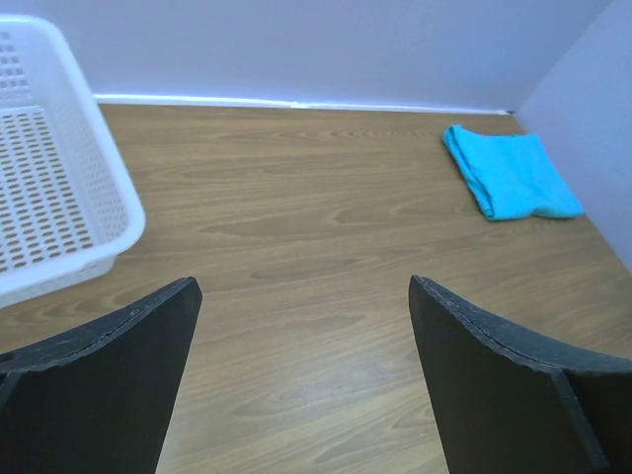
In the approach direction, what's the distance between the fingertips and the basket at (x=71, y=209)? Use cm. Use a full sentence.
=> Along the gripper's pointing direction, the basket at (x=71, y=209) lies ahead of the fingertips by 22.6 cm.
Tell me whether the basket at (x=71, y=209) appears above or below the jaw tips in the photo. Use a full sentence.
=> In the photo, the basket at (x=71, y=209) is above the jaw tips.
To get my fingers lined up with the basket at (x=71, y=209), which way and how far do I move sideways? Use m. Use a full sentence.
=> In the left-right direction, the basket at (x=71, y=209) is displaced from the claw by 0.278 m left.
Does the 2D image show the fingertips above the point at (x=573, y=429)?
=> Yes.
